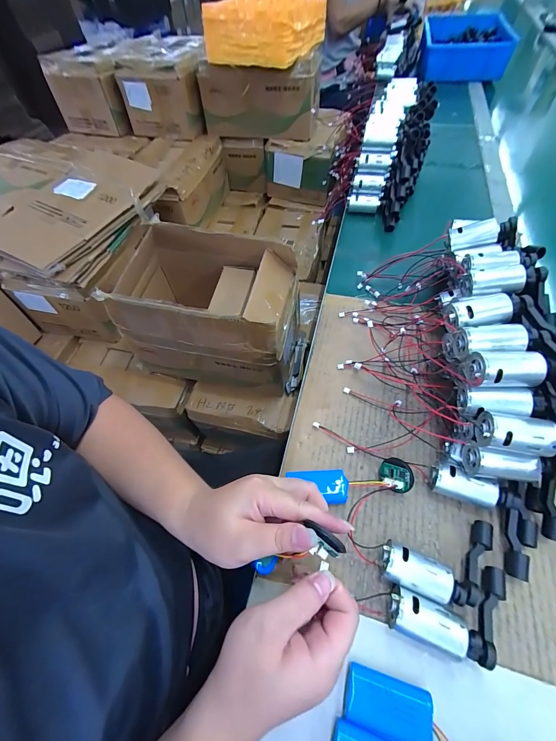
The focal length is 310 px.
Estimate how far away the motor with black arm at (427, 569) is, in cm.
30.1
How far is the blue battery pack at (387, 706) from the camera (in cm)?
25.7
